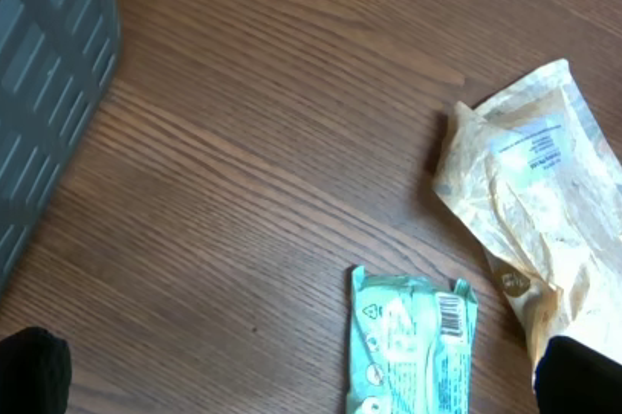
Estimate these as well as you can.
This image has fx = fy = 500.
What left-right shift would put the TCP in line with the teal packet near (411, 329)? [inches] Right 3 in
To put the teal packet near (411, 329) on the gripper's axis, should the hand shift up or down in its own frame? Down
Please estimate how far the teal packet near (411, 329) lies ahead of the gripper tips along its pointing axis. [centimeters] 16 cm
